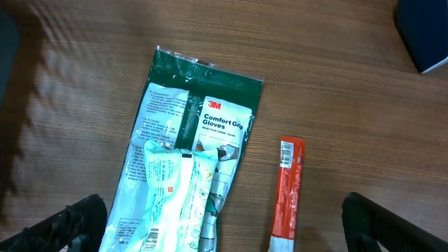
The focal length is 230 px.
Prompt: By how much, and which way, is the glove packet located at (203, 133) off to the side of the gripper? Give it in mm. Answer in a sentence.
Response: Relative to the jaws, the side-to-side position of the glove packet located at (203, 133) is 25 millimetres left.

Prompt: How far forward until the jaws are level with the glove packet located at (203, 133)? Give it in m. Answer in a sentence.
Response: To be level with the glove packet located at (203, 133), the gripper must still advance 0.168 metres.

